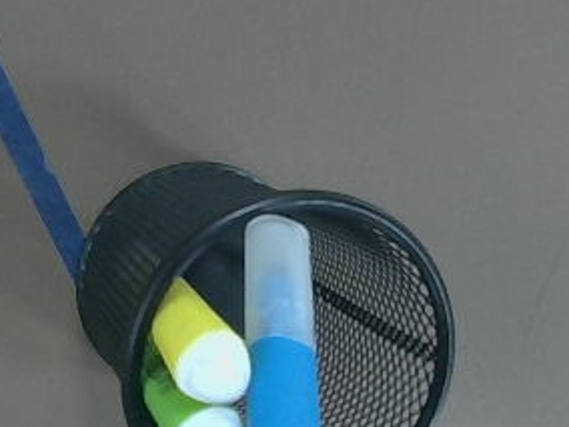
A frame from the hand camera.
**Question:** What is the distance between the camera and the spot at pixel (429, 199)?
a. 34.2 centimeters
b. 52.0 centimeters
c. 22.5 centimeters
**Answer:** a

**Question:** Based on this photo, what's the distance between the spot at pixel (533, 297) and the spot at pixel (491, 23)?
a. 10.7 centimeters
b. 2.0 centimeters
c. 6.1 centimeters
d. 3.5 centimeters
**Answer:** a

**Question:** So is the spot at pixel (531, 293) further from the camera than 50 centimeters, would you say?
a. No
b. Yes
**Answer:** a

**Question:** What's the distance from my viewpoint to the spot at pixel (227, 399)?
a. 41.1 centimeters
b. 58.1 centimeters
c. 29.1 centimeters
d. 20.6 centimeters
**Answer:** d

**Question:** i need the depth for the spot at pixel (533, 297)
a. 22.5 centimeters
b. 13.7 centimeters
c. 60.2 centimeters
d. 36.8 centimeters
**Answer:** d

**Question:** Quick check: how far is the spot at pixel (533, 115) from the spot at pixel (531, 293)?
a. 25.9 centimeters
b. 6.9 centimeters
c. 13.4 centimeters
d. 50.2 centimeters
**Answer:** b

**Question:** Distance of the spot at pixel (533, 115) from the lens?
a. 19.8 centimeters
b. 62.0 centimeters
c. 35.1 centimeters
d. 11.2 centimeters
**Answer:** c

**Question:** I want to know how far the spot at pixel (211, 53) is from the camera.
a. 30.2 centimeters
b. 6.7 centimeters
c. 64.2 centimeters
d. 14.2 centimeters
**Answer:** a

